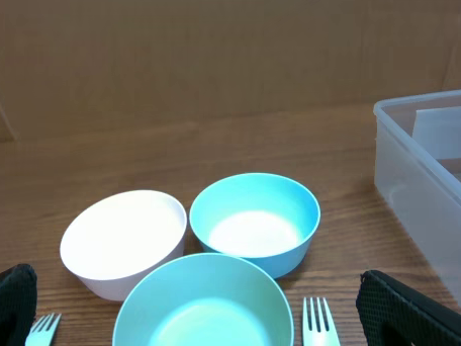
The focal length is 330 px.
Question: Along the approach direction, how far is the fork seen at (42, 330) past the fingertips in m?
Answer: 0.111 m

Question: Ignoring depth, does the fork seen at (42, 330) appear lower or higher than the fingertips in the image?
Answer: lower

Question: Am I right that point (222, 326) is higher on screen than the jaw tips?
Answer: no

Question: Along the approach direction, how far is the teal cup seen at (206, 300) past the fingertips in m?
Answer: 0.125 m

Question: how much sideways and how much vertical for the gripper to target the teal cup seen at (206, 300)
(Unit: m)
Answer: 0.006 m to the right and 0.150 m down

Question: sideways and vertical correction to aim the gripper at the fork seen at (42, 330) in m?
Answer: 0.130 m to the left and 0.170 m down

